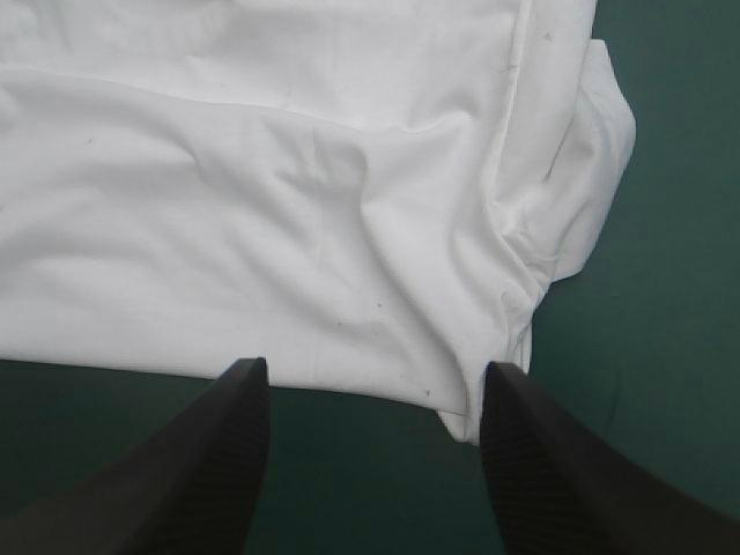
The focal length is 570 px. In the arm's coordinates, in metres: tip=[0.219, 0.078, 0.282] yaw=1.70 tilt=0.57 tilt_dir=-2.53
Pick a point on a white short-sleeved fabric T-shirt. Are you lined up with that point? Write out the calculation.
White short-sleeved fabric T-shirt: at (345, 191)
Spot straight below the gripper: (473, 358)
Gap right in the picture ≈ -0.076 m
Gap up in the picture ≈ 0.098 m
Picture right, in the arm's axes = (cos(yaw), sin(yaw)) = (cos(1.70), sin(1.70)) = (-0.129, 0.992)
Picture up, in the arm's axes = (-sin(yaw), cos(yaw)) = (-0.992, -0.129)
Move = gap right × picture right + gap up × picture up = -0.076 × (-0.129, 0.992) + 0.098 × (-0.992, -0.129) = (-0.087, -0.088) m
New position = tip + move = (0.219, 0.078) + (-0.087, -0.088) = (0.132, -0.010) m
Distance to move = √((-0.087)² + (-0.088)²) = 0.124 m
Lined up (within 0.02 m)? 0.124 ≥ 0.02, so no
